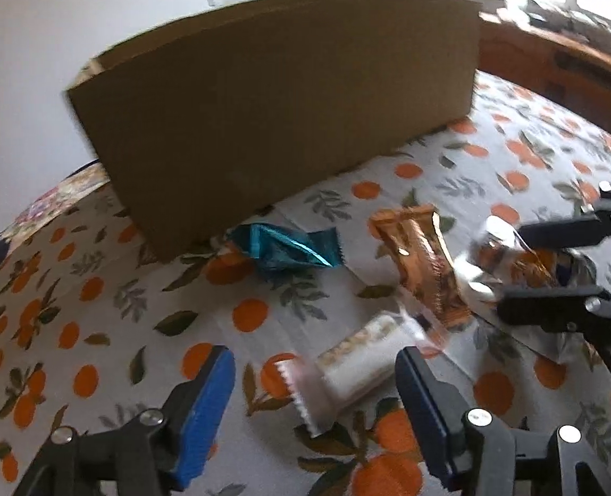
Q1. Is the gap between the camera and the spot at pixel (132, 160) smaller than 80 millimetres? (yes/no)
A1. No

Q2. closest to cam between the spot at pixel (130, 23) and the spot at pixel (451, 39)? Use a full sentence.
A2. Looking at the spot at pixel (130, 23) and the spot at pixel (451, 39), the camera sits closer to the spot at pixel (451, 39).

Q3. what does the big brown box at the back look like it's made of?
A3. It looks like it's made of cardboard.

Q4. What's the depth to the spot at pixel (147, 67)? No need to be exact. Use a full sentence.
A4. In this image, the depth of the spot at pixel (147, 67) is roughly 116 millimetres.

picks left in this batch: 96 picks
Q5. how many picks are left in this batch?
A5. There are 96 picks left in this batch.

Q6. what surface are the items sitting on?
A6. They're on a table covered with a pale cloth printed with orange fruit and leaves.

Q7. From this vantage point, how far off is the white wrapped snack at (360, 366)? No need to be exact. Use a full sentence.
A7. Looking through the camera, the white wrapped snack at (360, 366) is about 118 millimetres away.

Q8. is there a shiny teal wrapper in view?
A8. yes, there is

